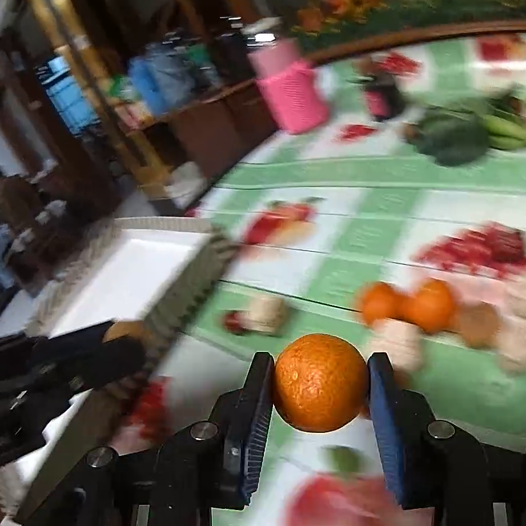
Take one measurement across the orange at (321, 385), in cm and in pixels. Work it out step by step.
Real span ≈ 3.3 cm
Edges: (321, 333), (321, 433)
Span in the image = 433 - 333 = 100 px
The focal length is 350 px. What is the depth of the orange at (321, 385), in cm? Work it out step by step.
Depth = focal length × real span / span in the image = 350 × 3.3 / 100 = 11.6 cm
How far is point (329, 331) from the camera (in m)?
0.23
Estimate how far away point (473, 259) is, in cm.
22.8
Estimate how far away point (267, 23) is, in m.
0.40
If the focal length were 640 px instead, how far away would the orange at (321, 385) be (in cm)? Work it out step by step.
Depth = focal length × real span / span in the image = 640 × 3.3 / 100 = 21.1 cm
